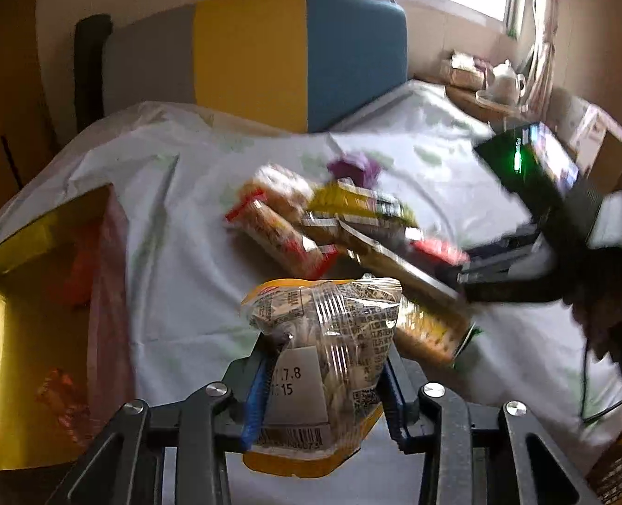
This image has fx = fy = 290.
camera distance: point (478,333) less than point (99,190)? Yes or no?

Yes.

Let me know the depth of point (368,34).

75.4 cm.

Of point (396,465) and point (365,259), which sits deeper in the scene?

Point (365,259).

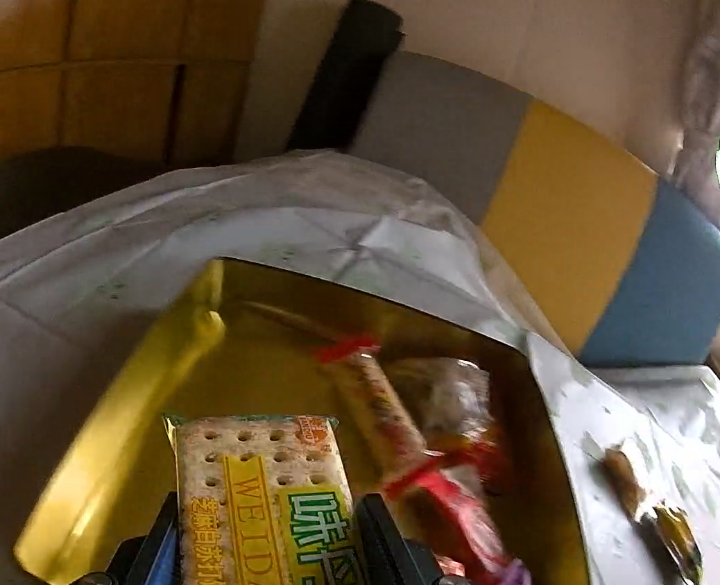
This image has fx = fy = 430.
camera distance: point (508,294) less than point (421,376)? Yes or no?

No.

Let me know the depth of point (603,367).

97.7 cm.

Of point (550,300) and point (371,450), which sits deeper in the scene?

Point (550,300).

